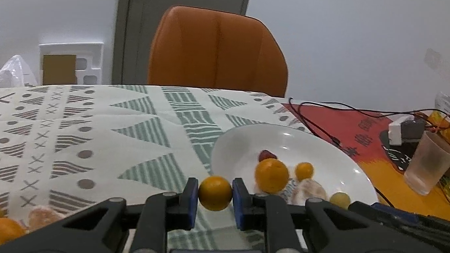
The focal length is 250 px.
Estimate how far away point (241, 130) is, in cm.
31.2
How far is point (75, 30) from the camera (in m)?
1.31
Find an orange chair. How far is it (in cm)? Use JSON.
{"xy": [215, 50], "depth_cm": 75.7}
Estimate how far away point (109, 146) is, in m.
0.28
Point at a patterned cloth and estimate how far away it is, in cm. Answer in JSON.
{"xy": [64, 143], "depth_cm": 25.6}
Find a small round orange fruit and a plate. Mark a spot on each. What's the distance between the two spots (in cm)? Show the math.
Small round orange fruit: at (215, 192), depth: about 13.4 cm
Plate: at (285, 137), depth: about 33.3 cm
Difference across the image: about 9.8 cm
Depth difference = 33.3 - 13.4 = 19.9 cm
Straight-line distance = sqrt(difference across the image^2 + depth difference^2) = sqrt(9.8^2 + 19.9^2) = 22.2 cm
